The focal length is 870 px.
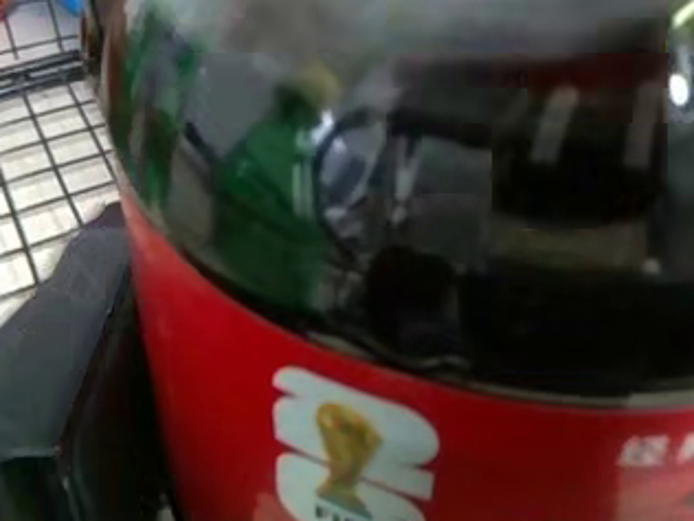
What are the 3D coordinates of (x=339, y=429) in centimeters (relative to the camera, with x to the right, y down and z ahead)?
(0.0, 1.1, 5.7)

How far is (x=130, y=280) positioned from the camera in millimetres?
72

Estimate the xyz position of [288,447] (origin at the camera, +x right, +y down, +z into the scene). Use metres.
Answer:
(-0.004, 0.012, 0.059)

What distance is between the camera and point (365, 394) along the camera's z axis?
5.4 cm

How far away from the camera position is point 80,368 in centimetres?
6.6

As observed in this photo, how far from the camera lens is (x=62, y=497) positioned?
2.49 inches

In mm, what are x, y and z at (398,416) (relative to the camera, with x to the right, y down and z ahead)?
(3, 9, 55)

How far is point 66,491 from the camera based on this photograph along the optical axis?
0.06 m

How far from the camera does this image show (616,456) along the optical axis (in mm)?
55

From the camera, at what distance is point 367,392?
54 mm

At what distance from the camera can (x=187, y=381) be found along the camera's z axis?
2.45 inches

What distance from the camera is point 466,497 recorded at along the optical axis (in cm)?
5.8
